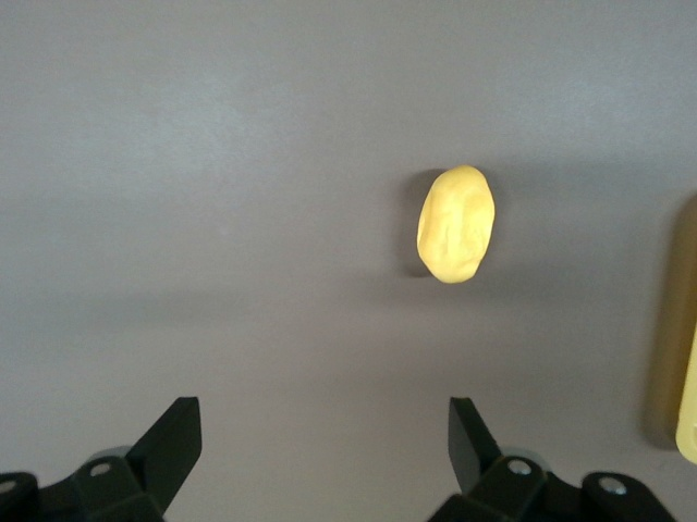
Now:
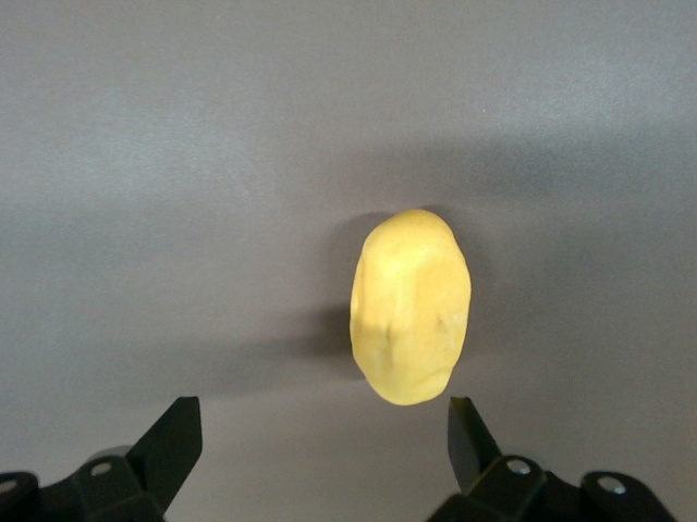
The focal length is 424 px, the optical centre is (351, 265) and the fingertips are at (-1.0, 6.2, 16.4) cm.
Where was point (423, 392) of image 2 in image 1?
[461, 274]
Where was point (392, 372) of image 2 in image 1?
[445, 259]
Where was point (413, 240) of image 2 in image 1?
[464, 181]
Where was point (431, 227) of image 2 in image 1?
[475, 175]
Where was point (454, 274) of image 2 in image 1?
[486, 203]
